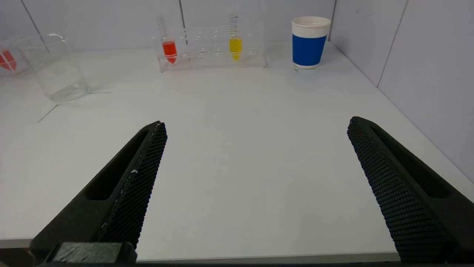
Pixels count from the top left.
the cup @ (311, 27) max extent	0.109 metres.
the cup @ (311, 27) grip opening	0.064 metres.
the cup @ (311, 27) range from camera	0.457 metres.
